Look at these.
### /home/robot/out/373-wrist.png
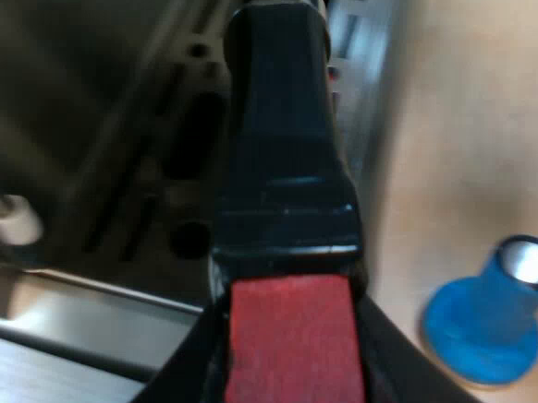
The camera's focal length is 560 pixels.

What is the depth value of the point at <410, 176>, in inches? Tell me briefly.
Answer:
The depth at the point at <410, 176> is 12.4 in.
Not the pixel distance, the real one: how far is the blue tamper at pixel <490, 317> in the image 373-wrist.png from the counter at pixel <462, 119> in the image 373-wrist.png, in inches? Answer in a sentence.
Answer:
The segment joining the blue tamper at pixel <490, 317> in the image 373-wrist.png and the counter at pixel <462, 119> in the image 373-wrist.png has a length of 6.1 in.
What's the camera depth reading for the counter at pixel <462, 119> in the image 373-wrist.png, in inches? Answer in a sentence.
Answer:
The picture puts the counter at pixel <462, 119> in the image 373-wrist.png at a depth of 13.4 in.
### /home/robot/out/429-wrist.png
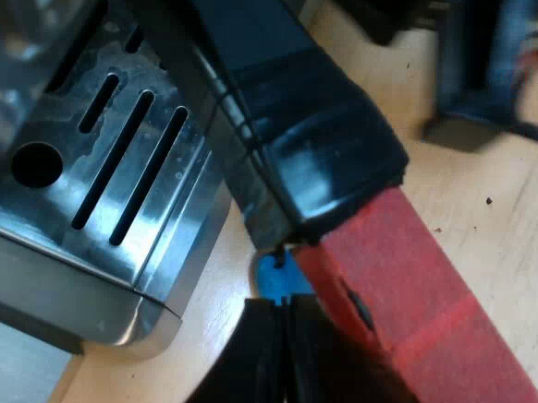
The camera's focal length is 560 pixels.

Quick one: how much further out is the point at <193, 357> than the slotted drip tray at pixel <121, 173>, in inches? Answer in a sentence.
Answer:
The depth of the point at <193, 357> minus the depth of the slotted drip tray at pixel <121, 173> comes out to 1.6 in.
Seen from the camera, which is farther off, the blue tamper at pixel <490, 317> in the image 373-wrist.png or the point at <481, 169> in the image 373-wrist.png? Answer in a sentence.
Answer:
Of the pair the blue tamper at pixel <490, 317> in the image 373-wrist.png and the point at <481, 169> in the image 373-wrist.png, the one farther out is the point at <481, 169> in the image 373-wrist.png.
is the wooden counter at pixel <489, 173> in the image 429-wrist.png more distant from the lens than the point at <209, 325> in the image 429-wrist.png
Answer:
Yes.
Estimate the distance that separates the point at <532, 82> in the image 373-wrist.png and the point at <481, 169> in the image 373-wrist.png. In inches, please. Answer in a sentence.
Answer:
The distance of the point at <532, 82> in the image 373-wrist.png from the point at <481, 169> in the image 373-wrist.png is about 3.3 in.
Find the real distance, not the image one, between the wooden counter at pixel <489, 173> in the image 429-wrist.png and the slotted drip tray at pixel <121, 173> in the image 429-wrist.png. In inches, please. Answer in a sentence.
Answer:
The distance from the wooden counter at pixel <489, 173> in the image 429-wrist.png to the slotted drip tray at pixel <121, 173> in the image 429-wrist.png is 8.6 in.
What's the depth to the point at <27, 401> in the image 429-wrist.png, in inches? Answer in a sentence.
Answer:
The distance between the lens and the point at <27, 401> in the image 429-wrist.png is 7.8 in.
